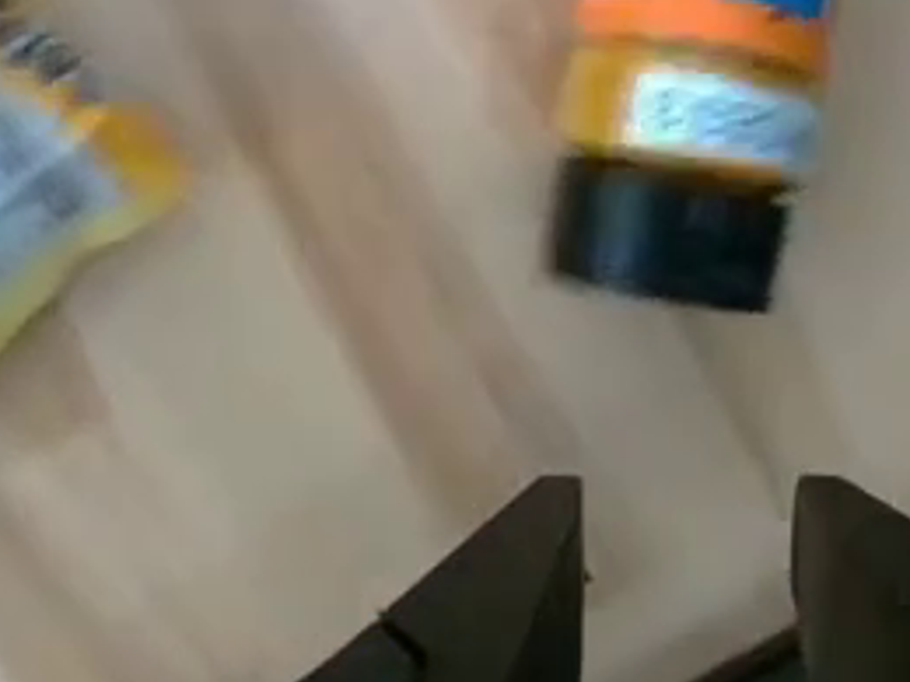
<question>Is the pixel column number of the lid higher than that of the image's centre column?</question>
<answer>Yes.</answer>
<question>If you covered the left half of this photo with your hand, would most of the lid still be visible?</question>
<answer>Yes.</answer>
